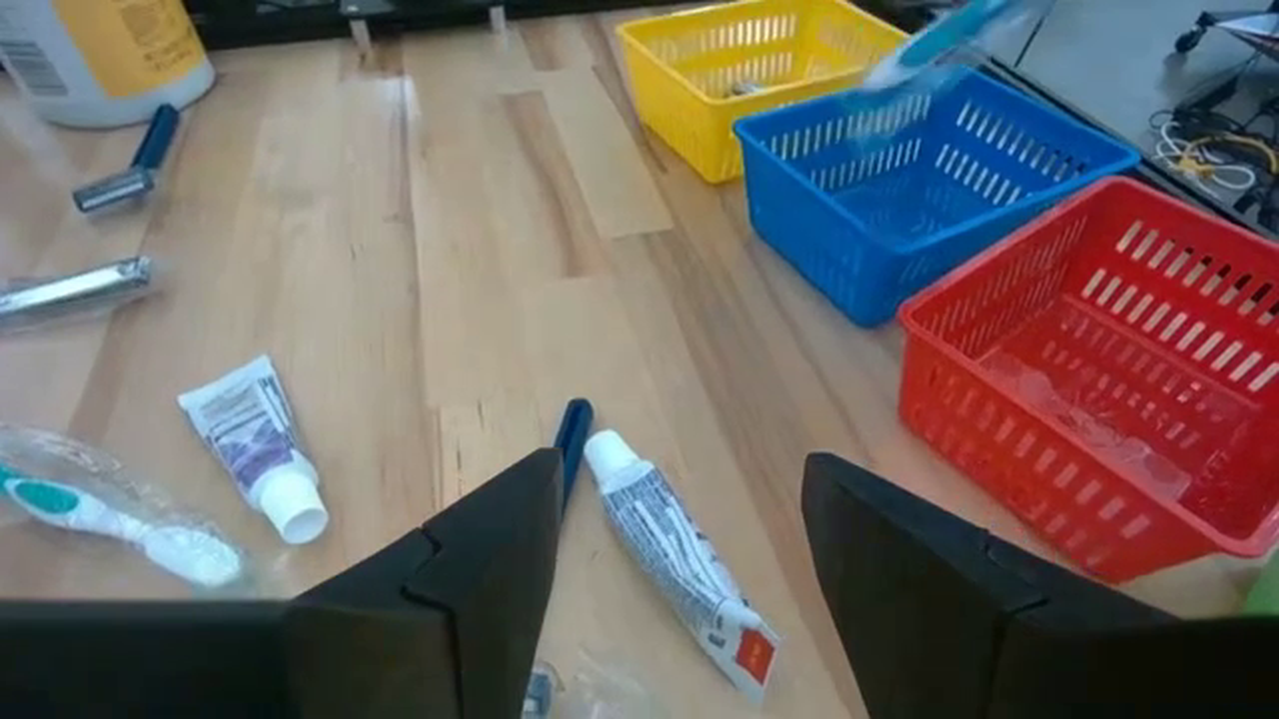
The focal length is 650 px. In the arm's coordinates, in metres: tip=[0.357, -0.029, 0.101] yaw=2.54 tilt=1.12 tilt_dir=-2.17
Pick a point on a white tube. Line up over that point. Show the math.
White tube: at (670, 540)
Where the gripper would land: (673, 692)
Offset right in the picture ~ 0.000 m
Offset up in the picture ~ 0.037 m
Picture right, in the arm's axes = (cos(yaw), sin(yaw)) = (cos(2.54), sin(2.54)) = (-0.824, 0.566)
Picture up, in the arm's axes = (-sin(yaw), cos(yaw)) = (-0.566, -0.824)
Move = offset right * picture right + offset up * picture up = 0.000 * (-0.824, 0.566) + 0.037 * (-0.566, -0.824) = (-0.021, -0.030) m
Goal = tip + move = (0.357, -0.029) + (-0.021, -0.030) = (0.336, -0.059) m
Distance to move = sqrt((-0.021)**2 + (-0.030)**2) = 0.037 m
Lined up to begin with (within 0.02 m)? 0.037 >= 0.02, so no
